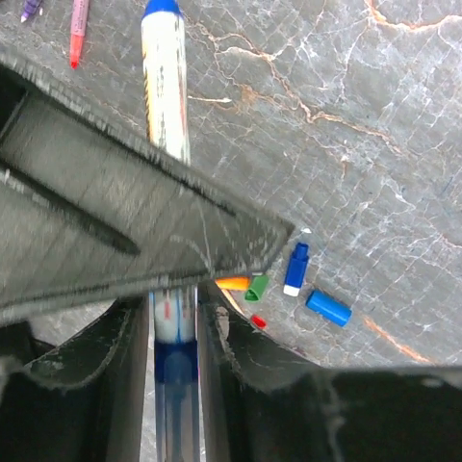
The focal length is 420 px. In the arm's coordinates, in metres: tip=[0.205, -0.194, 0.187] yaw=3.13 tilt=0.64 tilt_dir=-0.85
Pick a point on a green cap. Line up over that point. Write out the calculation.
Green cap: at (257, 288)
Where the gripper would land: (286, 166)
Offset right in the picture ~ -0.007 m
Offset up in the picture ~ -0.089 m
Picture right, in the arm's axes = (cos(yaw), sin(yaw)) = (cos(3.13), sin(3.13)) = (-1.000, 0.012)
Picture up, in the arm's axes = (-sin(yaw), cos(yaw)) = (-0.012, -1.000)
Move = offset right * picture right + offset up * picture up = -0.007 * (-1.000, 0.012) + (-0.089) * (-0.012, -1.000) = (0.008, 0.089) m
New position = tip + move = (0.205, -0.194) + (0.008, 0.089) = (0.213, -0.105) m
Length of the move = sqrt(0.008**2 + 0.089**2) = 0.089 m
Lined up to begin with (within 0.02 m)? 0.089 >= 0.02, so no
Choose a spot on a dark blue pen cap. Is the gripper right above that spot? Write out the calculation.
Dark blue pen cap: at (320, 303)
Where the gripper would land: (286, 166)
Offset right in the picture ~ 0.038 m
Offset up in the picture ~ -0.097 m
Picture right, in the arm's axes = (cos(yaw), sin(yaw)) = (cos(3.13), sin(3.13)) = (-1.000, 0.012)
Picture up, in the arm's axes = (-sin(yaw), cos(yaw)) = (-0.012, -1.000)
Move = offset right * picture right + offset up * picture up = 0.038 * (-1.000, 0.012) + (-0.097) * (-0.012, -1.000) = (-0.037, 0.097) m
New position = tip + move = (0.205, -0.194) + (-0.037, 0.097) = (0.168, -0.097) m
Length of the move = sqrt((-0.037)**2 + 0.097**2) = 0.104 m
Lined up (within 0.02 m)? 0.104 >= 0.02, so no
